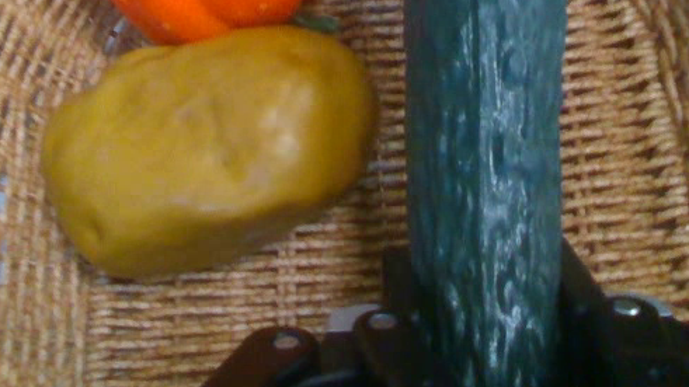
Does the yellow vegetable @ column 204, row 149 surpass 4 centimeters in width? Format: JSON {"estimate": true}
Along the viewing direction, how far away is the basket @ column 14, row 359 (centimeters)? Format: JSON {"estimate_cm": 23.7}
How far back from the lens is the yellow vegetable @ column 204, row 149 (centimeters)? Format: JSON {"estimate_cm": 21.1}
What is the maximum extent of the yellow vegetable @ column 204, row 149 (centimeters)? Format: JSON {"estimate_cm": 8.8}
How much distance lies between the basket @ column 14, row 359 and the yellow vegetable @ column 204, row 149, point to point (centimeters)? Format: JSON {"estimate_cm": 8.5}
